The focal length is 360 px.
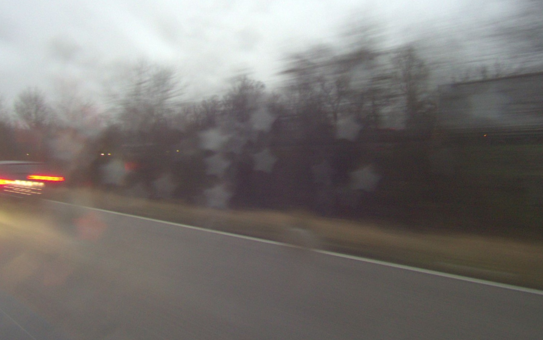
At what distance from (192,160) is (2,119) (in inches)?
1091

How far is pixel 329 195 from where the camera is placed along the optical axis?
1051 cm

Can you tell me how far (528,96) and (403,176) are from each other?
2.93 metres

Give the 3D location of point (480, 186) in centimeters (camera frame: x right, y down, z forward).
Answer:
(450, 34, 837)

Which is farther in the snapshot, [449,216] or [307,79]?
[307,79]

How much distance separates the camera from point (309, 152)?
1249 cm

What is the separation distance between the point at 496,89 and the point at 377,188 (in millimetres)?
3584

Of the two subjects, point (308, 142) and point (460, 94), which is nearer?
point (460, 94)

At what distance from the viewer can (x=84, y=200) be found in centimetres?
800

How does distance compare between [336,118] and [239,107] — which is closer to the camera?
[336,118]

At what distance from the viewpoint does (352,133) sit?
34.7 ft

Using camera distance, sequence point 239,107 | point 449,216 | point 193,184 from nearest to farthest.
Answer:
1. point 449,216
2. point 239,107
3. point 193,184

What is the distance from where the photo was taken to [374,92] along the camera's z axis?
34.9 feet

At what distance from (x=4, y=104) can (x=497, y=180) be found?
37.2m

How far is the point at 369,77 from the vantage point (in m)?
10.8

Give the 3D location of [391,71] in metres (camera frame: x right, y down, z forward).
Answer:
(3.40, -2.74, 10.65)

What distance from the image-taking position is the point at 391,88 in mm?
10290

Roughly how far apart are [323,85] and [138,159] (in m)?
9.44

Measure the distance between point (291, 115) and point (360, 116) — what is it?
85.5 inches

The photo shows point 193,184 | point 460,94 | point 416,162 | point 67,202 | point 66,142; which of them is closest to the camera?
point 67,202

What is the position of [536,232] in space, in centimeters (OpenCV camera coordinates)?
(527, 121, 788)

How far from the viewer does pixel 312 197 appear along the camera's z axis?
12.8 metres

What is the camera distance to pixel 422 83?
9.82 m
